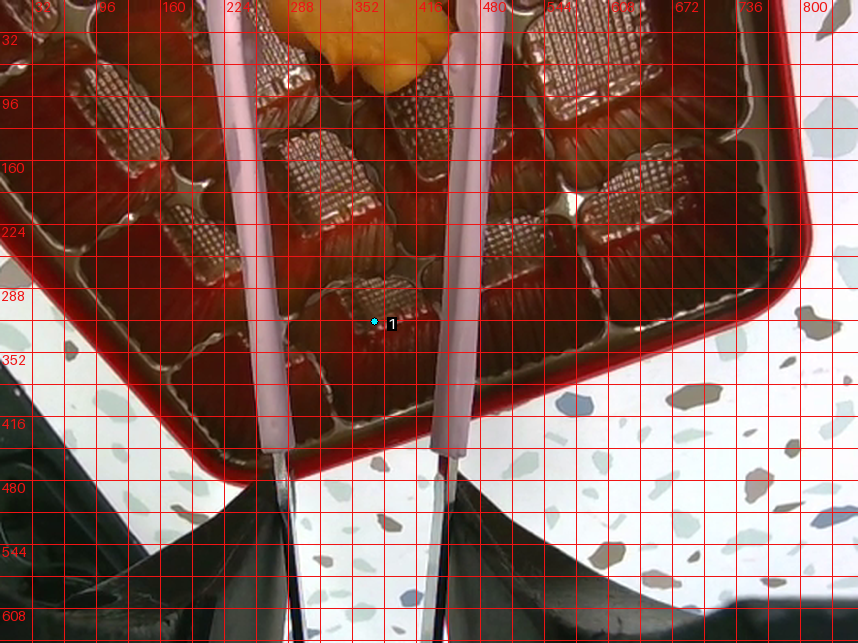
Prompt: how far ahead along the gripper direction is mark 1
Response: 3.6 inches

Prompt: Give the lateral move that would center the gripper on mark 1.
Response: Right by 0.1 inches

